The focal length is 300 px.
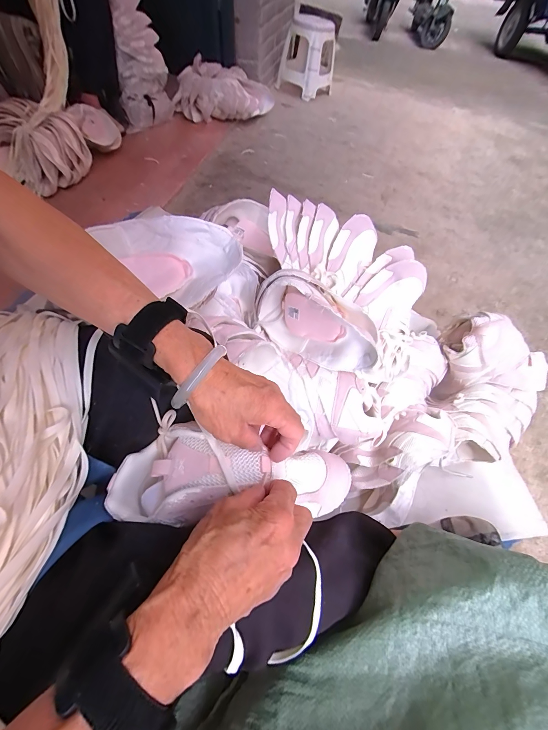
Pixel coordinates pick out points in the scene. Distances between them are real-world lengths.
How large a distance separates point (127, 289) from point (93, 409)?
0.152 metres

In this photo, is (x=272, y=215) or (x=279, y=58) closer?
(x=272, y=215)

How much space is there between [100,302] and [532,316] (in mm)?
1326

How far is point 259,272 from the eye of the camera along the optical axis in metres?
0.617

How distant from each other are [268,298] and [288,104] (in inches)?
83.95

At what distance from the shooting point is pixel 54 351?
306 mm

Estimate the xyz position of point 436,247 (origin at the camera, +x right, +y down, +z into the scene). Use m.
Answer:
(0.662, -0.482, 1.211)

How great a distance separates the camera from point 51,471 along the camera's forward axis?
26.8 centimetres

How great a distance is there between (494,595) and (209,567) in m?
0.325

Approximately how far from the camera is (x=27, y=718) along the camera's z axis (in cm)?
13.6

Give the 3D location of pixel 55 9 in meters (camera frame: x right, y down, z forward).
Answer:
(-0.837, -1.361, 1.132)

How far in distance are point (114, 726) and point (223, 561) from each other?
78 mm

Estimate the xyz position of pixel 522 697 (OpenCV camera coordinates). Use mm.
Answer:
(226, 303, 270)

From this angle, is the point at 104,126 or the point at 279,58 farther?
the point at 279,58

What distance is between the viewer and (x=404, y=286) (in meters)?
0.528

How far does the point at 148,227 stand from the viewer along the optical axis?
1.371ft

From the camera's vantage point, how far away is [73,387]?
300 millimetres

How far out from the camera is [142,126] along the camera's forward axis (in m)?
1.447

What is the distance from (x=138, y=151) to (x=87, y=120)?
21.2cm

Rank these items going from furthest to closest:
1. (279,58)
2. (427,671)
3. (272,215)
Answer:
(279,58)
(272,215)
(427,671)

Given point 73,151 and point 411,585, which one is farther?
point 73,151

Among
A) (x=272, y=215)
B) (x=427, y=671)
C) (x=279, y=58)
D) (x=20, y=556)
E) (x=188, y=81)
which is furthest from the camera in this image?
(x=279, y=58)

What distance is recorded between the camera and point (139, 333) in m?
0.232
